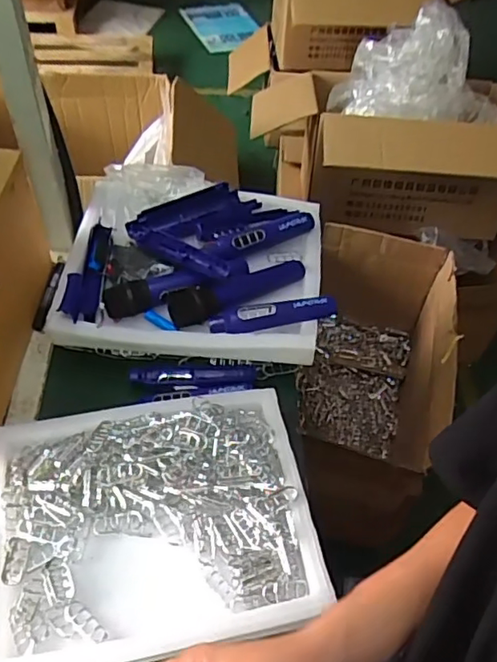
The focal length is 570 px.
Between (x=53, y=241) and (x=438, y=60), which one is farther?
(x=438, y=60)

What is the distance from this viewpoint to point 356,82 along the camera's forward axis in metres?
1.557

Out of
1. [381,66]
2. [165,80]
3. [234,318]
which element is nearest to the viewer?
[234,318]

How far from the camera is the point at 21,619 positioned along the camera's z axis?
21.69 inches

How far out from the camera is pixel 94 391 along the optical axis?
0.787 m

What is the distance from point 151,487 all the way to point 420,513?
705 mm

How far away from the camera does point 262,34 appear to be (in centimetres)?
234.7

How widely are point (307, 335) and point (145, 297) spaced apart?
0.221m

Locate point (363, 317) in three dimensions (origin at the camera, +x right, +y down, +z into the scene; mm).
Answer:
(273, -30, 1358)

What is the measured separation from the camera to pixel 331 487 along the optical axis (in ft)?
3.338

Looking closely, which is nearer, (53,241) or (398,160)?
(53,241)

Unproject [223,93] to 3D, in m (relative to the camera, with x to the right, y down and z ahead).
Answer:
(-0.109, -1.026, 2.547)

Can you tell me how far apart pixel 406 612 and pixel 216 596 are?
0.881ft

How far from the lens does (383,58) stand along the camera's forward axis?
58.82 inches

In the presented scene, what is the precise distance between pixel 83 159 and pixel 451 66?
40.08 inches

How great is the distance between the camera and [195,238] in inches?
33.15

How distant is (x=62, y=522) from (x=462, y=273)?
1.271m

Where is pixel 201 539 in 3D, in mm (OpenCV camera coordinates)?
(-52, 231, 616)

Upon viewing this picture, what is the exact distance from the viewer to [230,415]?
71.5 cm

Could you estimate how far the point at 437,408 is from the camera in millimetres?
979

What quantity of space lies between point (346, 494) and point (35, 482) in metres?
0.601

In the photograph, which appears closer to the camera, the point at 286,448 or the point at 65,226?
the point at 286,448

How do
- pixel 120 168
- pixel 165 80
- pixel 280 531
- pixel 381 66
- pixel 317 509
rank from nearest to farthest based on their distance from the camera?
1. pixel 280 531
2. pixel 120 168
3. pixel 317 509
4. pixel 165 80
5. pixel 381 66
